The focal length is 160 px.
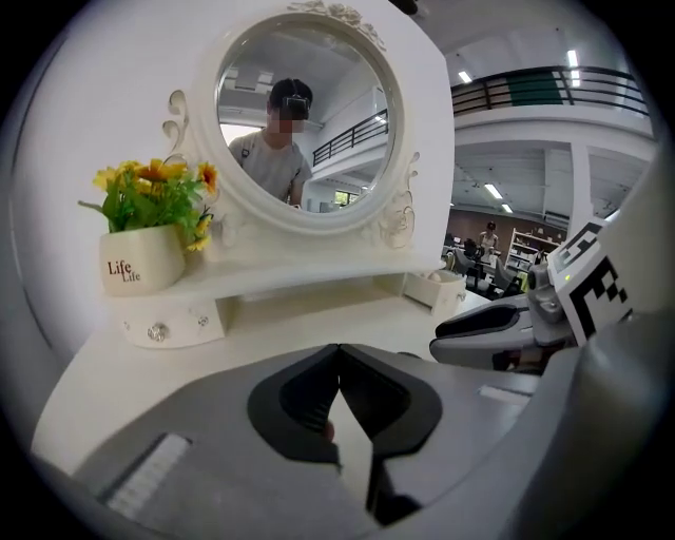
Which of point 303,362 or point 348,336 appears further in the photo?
point 348,336

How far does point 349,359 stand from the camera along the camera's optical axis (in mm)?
88

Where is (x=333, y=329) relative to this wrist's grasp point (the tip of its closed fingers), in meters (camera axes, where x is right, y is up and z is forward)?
(-0.011, -0.048, 0.139)

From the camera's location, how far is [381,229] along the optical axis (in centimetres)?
40.8

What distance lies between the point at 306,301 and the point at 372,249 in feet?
0.716

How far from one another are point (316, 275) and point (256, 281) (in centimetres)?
8.5

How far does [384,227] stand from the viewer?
41.0 centimetres

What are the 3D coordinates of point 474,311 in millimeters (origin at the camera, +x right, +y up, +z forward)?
(154, -49, 142)

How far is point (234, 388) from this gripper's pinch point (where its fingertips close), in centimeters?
7.7

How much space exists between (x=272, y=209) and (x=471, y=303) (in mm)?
544

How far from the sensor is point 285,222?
0.278 m

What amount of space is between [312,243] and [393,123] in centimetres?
41.6

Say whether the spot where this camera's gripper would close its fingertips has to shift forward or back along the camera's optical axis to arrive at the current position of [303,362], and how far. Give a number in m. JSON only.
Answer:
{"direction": "back", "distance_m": 0.030}

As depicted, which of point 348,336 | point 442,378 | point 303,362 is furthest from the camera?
point 348,336

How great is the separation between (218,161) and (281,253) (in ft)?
0.643

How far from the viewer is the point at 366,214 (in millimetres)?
355

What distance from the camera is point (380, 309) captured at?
0.319 m

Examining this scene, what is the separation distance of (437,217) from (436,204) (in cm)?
5.8

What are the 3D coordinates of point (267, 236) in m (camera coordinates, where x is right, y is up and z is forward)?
(-0.128, 0.058, 0.282)

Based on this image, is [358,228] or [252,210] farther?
[358,228]

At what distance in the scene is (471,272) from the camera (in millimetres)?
1490

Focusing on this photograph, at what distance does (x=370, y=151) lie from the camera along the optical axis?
3.110m

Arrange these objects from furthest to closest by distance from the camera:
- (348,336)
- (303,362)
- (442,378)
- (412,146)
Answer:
(412,146)
(348,336)
(303,362)
(442,378)

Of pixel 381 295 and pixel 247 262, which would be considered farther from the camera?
pixel 381 295

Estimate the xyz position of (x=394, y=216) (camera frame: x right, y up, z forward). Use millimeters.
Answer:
(160, 138, 406)

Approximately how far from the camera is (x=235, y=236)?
254 millimetres

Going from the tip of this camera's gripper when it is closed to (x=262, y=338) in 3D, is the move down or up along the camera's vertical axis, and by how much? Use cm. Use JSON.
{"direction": "down", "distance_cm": 5.0}
